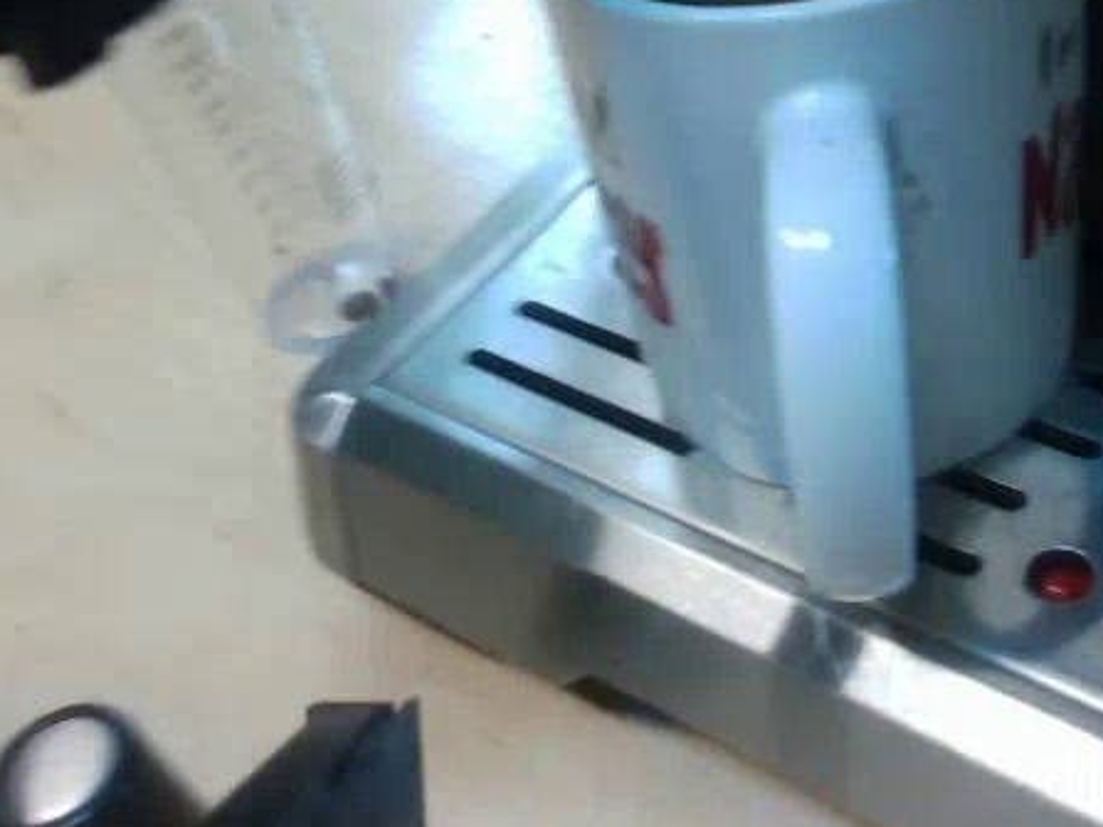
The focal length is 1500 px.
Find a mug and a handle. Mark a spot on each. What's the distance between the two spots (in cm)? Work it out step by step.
Mug: pixel (815, 23), depth ≈ 19.2 cm
Handle: pixel (837, 317), depth ≈ 18.1 cm
Gap in the image plane ≈ 3.8 cm
Depth gap = 19.2 - 18.1 = 1.1 cm
Total distance = √(gap in the image plane² + depth gap²) = √(3.8² + 1.1²) = 4.0 cm
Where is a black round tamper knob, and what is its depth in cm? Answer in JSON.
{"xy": [80, 798], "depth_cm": 22.7}
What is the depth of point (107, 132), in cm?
48.4
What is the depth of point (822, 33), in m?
0.192
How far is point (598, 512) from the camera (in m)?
0.266
